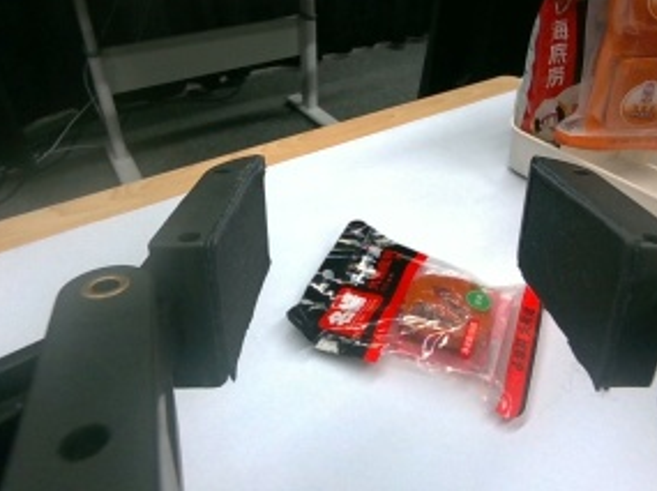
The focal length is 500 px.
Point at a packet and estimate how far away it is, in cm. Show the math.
Location: (390, 303)
Edge pixels: (315, 275), (531, 360)
Span in the image = sqrt((531 - 315)^2 + (360 - 275)^2) = 232 px
Actual span: about 15.5 cm
Distance = focal length * actual span / span in the image = 500 * 15.5 / 232 = 33.4 cm
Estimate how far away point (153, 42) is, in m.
1.65
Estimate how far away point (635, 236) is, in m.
0.08
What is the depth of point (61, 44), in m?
1.81
